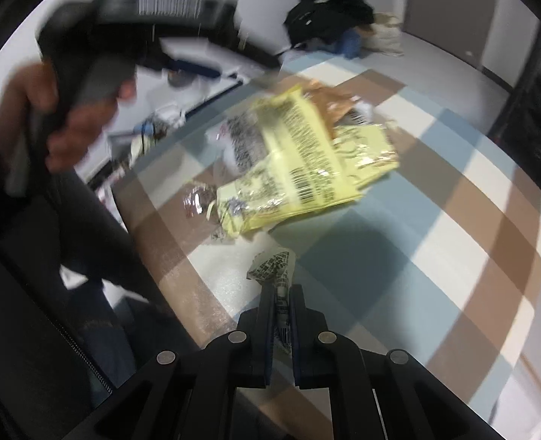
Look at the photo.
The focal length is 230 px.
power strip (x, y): power strip not visible
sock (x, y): no sock in view
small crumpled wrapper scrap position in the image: (275, 267)
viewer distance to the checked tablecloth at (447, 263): 0.142 m
